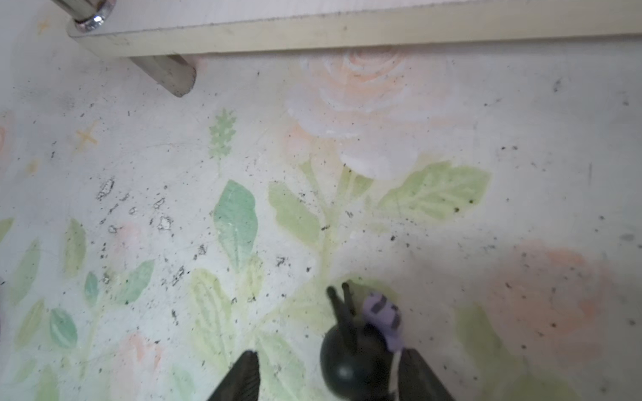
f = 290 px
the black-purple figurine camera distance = 111 mm
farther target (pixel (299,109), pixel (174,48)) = pixel (299,109)
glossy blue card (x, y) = not in frame
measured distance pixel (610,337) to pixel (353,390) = 102 mm
